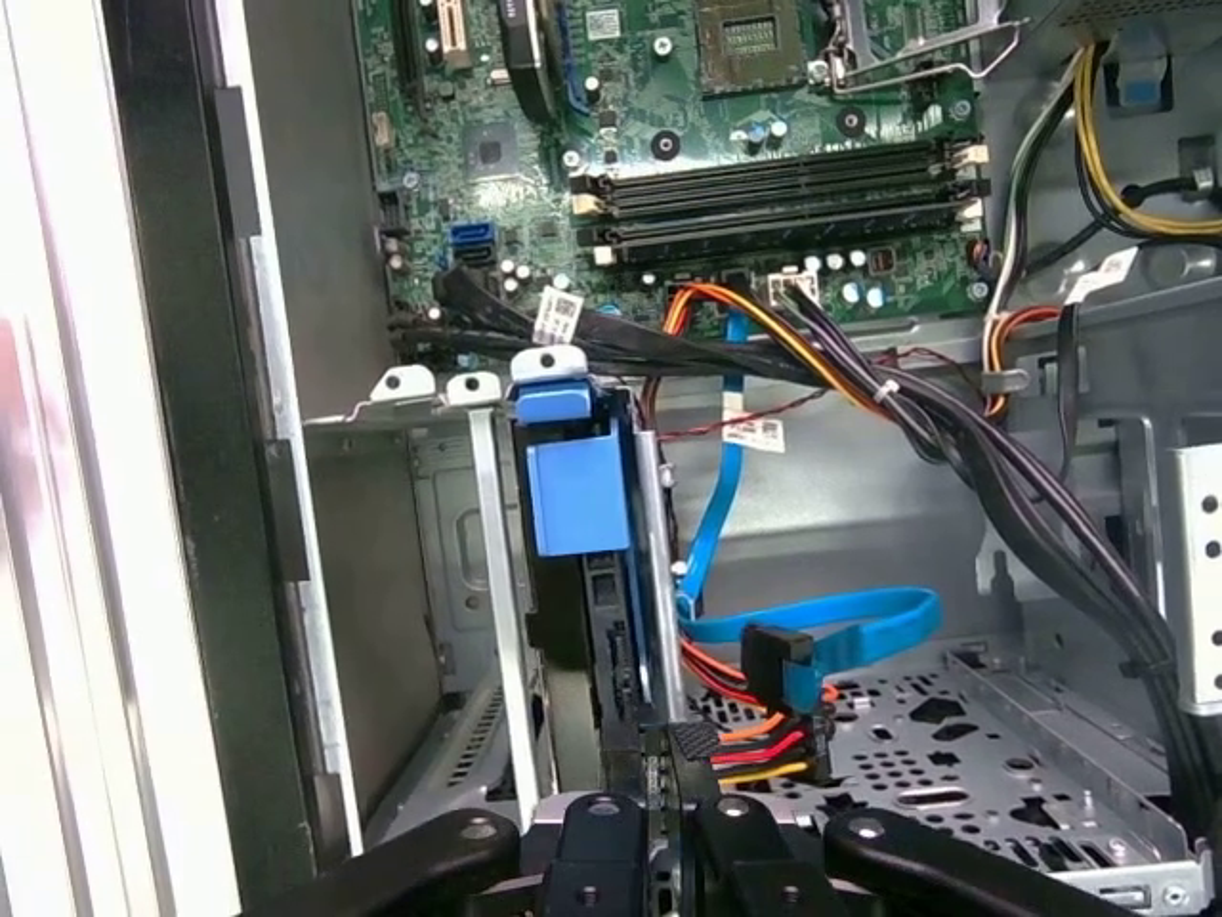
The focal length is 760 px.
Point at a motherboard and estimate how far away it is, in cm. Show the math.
Location: (608, 151)
Endpoints: (375, 161), (980, 161)
Apparent span = 980 − 375 = 605 px
Actual span ≈ 23.9 cm
Depth = focal length × actual span / apparent span = 760 × 23.9 / 605 = 30.0 cm
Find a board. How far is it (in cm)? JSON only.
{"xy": [461, 157], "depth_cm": 30.9}
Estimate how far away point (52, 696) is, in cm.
35.1
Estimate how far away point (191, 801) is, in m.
0.35
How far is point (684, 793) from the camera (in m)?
0.13
